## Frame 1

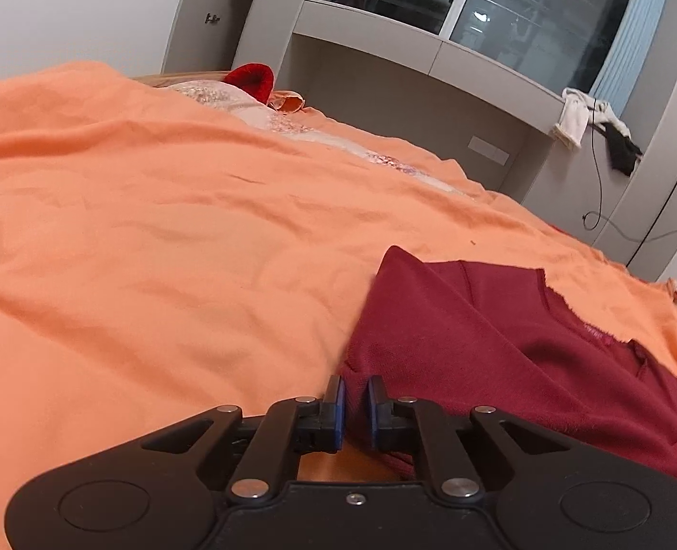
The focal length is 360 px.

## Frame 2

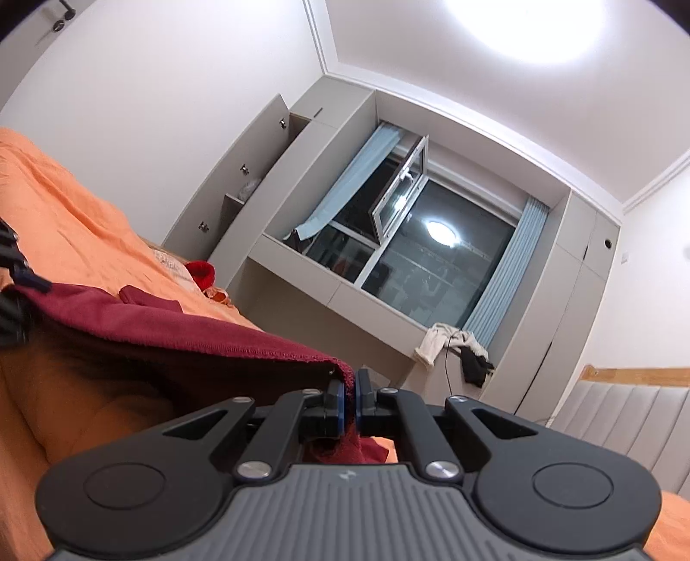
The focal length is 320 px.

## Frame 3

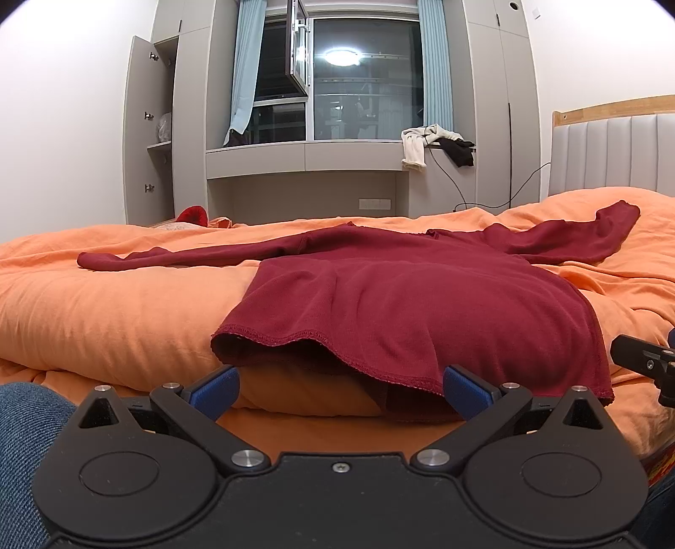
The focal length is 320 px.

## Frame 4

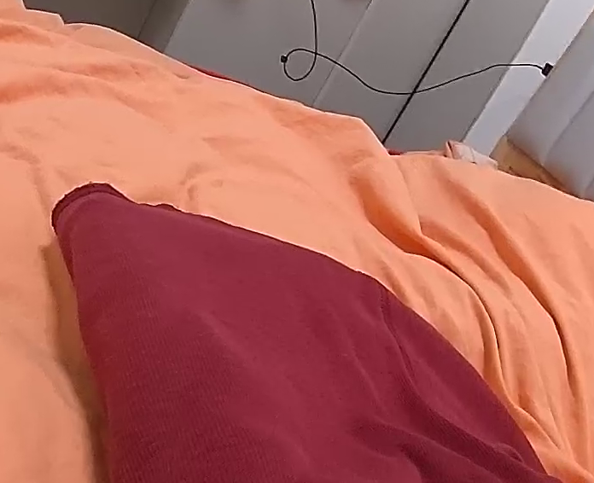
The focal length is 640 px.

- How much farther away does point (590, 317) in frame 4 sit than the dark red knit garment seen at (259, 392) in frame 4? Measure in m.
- 0.34 m
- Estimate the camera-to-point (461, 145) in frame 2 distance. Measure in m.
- 2.42 m
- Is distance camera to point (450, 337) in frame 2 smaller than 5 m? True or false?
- true
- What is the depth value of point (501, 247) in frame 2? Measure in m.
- 2.81 m
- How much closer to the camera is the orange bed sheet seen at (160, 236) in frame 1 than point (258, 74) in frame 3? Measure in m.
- 1.96 m
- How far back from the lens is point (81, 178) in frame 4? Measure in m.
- 0.35 m
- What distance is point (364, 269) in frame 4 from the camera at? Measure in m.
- 0.44 m
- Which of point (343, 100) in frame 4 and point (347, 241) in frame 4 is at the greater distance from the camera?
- point (343, 100) in frame 4
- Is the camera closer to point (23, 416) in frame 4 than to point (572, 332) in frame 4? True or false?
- true
